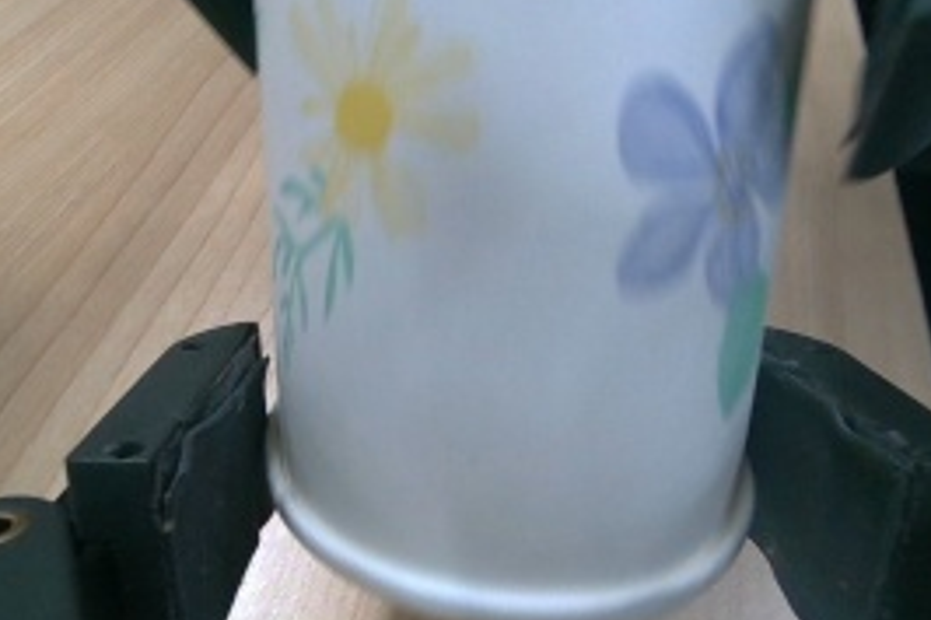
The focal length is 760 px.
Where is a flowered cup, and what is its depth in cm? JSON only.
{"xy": [530, 117], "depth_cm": 6.2}
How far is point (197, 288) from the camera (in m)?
0.200
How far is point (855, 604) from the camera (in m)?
0.078
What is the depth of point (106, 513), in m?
0.071
